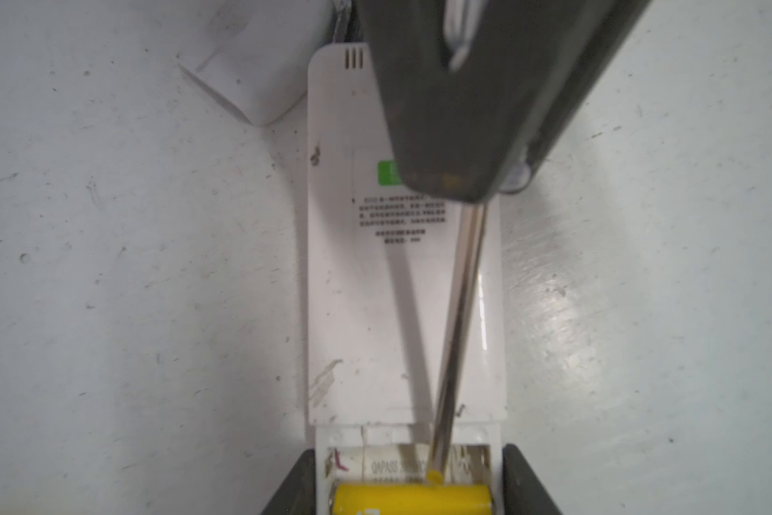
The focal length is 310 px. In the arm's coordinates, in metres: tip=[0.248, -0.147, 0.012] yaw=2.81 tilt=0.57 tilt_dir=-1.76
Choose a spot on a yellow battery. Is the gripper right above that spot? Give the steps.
Yellow battery: at (367, 505)
Spot straight below the gripper: (394, 464)
Error right in the image: about -0.005 m
Error up in the image: about -0.002 m
Image right, in the arm's axes = (cos(yaw), sin(yaw)) = (cos(2.81), sin(2.81)) = (-0.946, 0.326)
Image up, in the arm's axes = (-sin(yaw), cos(yaw)) = (-0.326, -0.946)
Move = error right * image right + error up * image up = -0.005 * (-0.946, 0.326) + (-0.002) * (-0.326, -0.946) = (0.005, 0.000) m
Target = tip + move = (0.248, -0.147) + (0.005, 0.000) = (0.253, -0.147) m
Length of the move = sqrt(0.005^2 + 0.000^2) = 0.005 m
Lined up (within 0.02 m)? 0.005 < 0.02, so yes
